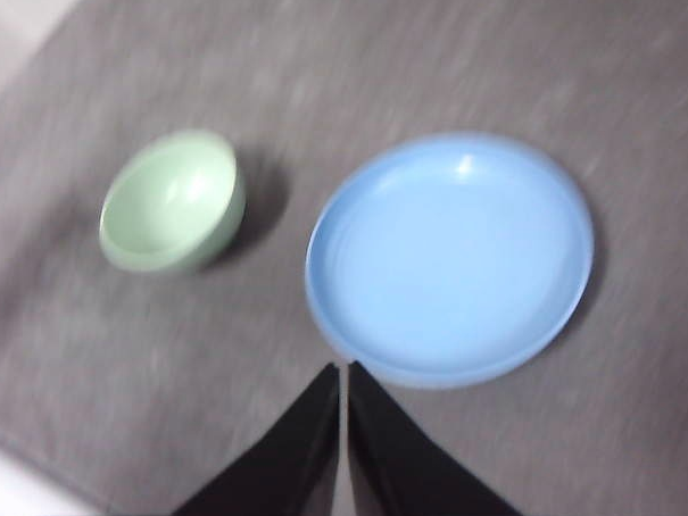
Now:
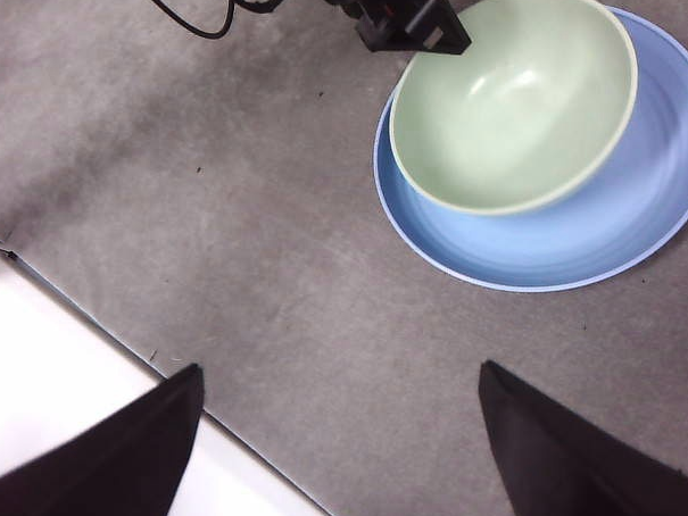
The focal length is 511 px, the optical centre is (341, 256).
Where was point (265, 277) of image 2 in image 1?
[218, 404]
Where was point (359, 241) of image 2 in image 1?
[304, 355]
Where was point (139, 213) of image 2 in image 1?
[92, 358]
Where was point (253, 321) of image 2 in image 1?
[208, 450]
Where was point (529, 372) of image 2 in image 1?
[474, 459]
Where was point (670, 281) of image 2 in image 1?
[580, 353]
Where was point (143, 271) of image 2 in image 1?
[97, 415]
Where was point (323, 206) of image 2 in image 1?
[267, 326]
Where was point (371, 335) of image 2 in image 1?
hidden
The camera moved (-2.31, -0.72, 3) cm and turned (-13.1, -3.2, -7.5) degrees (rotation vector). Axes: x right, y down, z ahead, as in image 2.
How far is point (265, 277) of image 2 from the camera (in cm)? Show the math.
Same point in image 1: (218, 404)
Lens distortion: small
Without the rotation = (218, 404) rotated by (13.1, 3.2, 7.5) degrees = (242, 268)
Disparity in x = 242 - 265 = -23 px
Pixels from centre = 242 - 341 = -99 px
Depth = (focal length × move right - pixels from centre × move ahead) / disparity = (511 × (-2.31) - (-99) × 3) / (-23) = (-1180.41 - (-297)) / (-23) = -883.41 / (-23) = 38.4 cm
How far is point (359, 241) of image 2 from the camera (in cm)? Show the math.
Same point in image 1: (304, 355)
Lens distortion: small
Without the rotation = (304, 355) rotated by (13.1, 3.2, 7.5) degrees = (328, 233)
Disparity in x = 328 - 359 = -31 px
Pixels from centre = 328 - 341 = -13 px
Depth = (focal length × move right - pixels from centre × move ahead) / disparity = (511 × (-2.31) - (-13) × 3) / (-31) = (-1180.41 - (-39)) / (-31) = -1141.41 / (-31) = 36.8 cm
